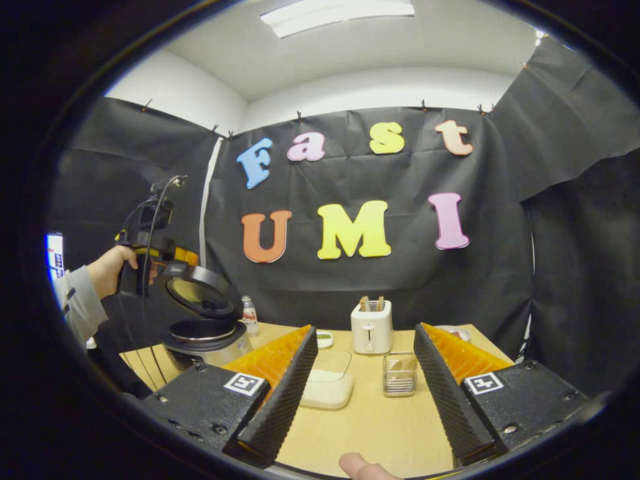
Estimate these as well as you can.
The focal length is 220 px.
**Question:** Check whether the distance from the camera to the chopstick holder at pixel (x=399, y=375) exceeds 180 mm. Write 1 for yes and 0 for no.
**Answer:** 1

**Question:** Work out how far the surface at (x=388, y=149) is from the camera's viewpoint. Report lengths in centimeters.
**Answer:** Estimated at 102 cm.

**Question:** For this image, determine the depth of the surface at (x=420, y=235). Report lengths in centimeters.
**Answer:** 90 cm from the camera.

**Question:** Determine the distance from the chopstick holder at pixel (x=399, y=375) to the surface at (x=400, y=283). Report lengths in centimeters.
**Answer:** Just about 61 cm.

